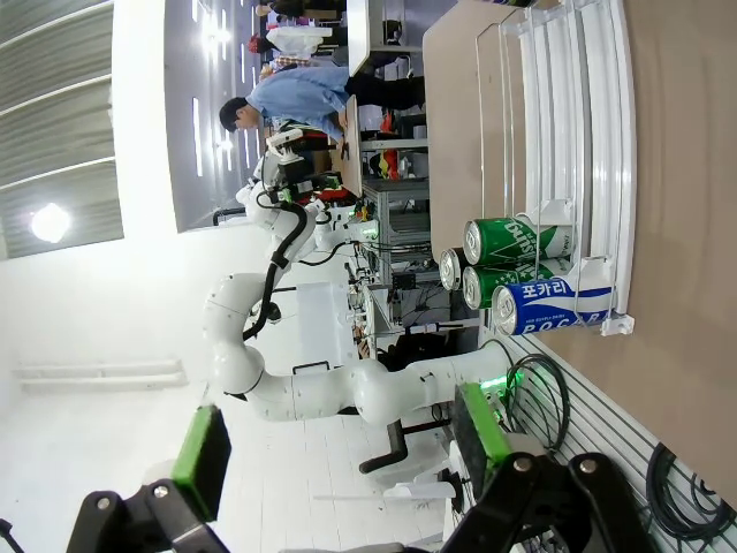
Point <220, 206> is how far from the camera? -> about 205.5 in
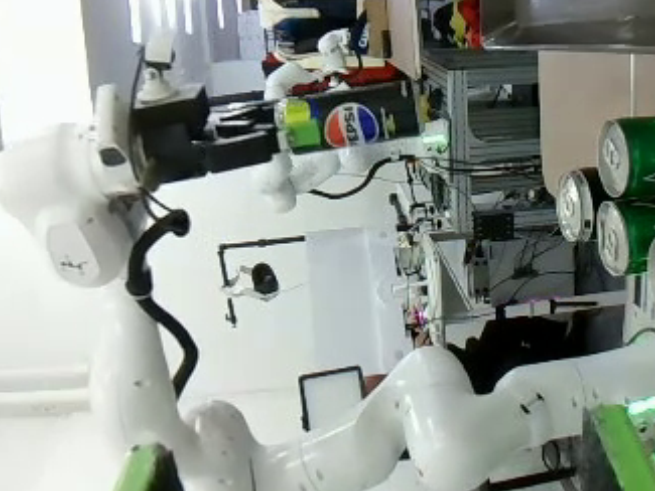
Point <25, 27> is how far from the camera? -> about 151.6 in
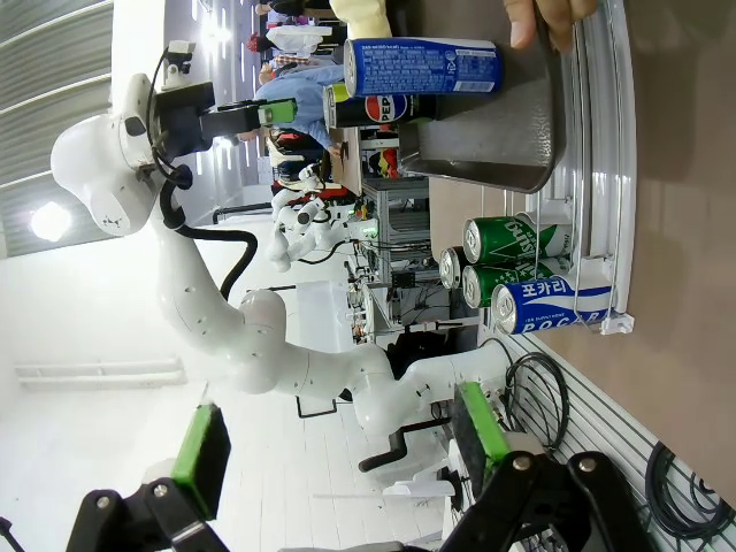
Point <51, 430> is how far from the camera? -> about 123.9 in
